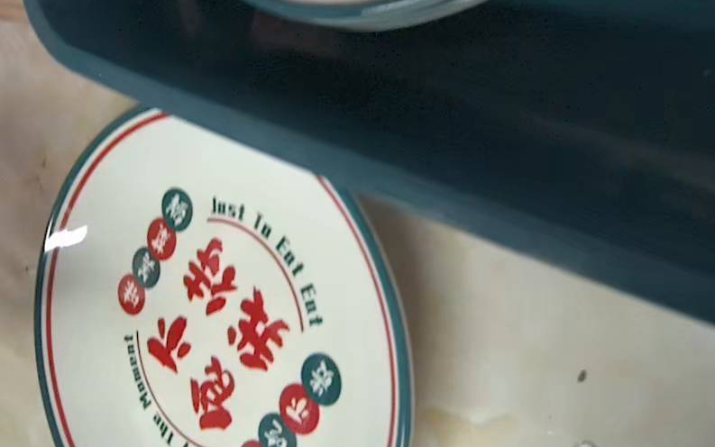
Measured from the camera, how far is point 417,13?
0.178 m

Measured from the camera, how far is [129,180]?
0.268 metres

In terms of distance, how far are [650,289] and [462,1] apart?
8.9 cm

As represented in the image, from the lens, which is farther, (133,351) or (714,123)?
(133,351)

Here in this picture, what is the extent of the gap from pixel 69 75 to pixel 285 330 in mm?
182

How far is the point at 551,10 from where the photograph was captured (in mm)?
194

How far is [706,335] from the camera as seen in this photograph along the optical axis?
18.5 centimetres

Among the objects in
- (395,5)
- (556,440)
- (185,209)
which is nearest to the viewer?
(395,5)

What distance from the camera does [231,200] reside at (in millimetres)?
247

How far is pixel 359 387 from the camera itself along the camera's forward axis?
8.49 inches

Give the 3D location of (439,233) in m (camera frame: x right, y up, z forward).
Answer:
(0.025, -0.003, 0.217)

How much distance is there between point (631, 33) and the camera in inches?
7.31

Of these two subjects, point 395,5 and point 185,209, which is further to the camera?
point 185,209

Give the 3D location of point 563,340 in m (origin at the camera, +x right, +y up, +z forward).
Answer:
(0.059, -0.033, 0.200)

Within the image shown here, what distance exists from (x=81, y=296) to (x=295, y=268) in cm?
12.4

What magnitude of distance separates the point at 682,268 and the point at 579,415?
9.1cm

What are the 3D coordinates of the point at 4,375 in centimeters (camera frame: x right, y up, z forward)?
(-21.7, -8.8, 33.7)

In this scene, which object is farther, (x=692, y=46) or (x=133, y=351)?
(x=133, y=351)

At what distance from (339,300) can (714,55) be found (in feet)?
0.409

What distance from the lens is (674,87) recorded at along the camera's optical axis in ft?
0.596

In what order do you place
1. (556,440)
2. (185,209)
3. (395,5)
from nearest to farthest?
1. (395,5)
2. (556,440)
3. (185,209)

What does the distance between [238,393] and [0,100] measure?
229mm

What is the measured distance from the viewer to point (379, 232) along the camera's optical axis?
0.743 feet
